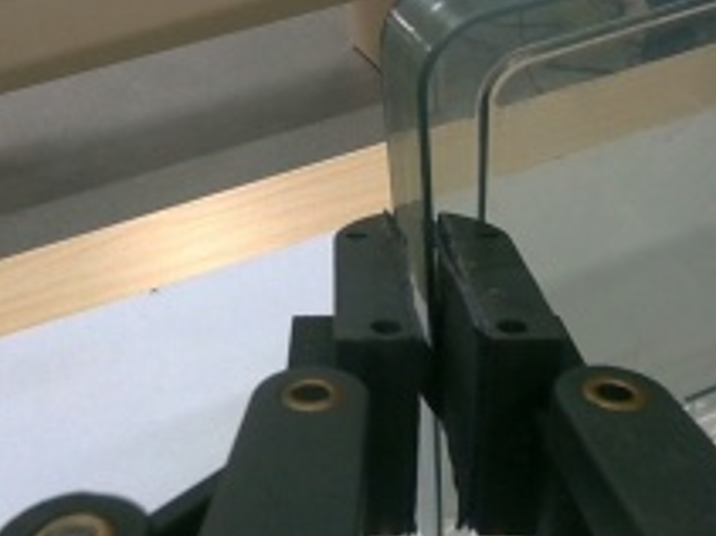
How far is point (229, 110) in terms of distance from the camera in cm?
204.9

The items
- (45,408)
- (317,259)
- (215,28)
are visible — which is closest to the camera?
(45,408)

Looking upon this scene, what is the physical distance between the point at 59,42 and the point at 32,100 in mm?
915

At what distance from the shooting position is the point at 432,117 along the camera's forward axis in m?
0.090

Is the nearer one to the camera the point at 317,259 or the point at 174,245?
the point at 317,259

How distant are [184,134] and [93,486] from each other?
5.968 feet

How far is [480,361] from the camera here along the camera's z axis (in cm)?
7.8

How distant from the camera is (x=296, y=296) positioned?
12.08 inches

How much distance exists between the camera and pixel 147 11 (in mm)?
1505

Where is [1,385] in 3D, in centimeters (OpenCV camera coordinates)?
(-14.0, 4.6, 29.0)

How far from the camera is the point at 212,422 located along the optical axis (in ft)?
0.855

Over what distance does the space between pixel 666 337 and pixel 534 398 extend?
0.128 meters

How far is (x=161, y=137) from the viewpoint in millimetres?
1981

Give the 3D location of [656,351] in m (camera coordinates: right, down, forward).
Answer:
(0.078, 0.022, 0.194)

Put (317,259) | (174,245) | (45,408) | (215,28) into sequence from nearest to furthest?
(45,408) → (317,259) → (174,245) → (215,28)

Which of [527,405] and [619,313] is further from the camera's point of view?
[619,313]

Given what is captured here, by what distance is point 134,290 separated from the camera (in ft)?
1.191

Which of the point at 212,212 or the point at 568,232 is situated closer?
the point at 568,232

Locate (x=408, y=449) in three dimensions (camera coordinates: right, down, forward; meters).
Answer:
(0.006, 0.020, 0.084)

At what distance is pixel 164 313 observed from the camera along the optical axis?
1.018 ft

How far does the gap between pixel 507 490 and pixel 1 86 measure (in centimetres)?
164.7

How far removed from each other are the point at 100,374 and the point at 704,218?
0.222 metres

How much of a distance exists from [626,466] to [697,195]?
0.117 meters
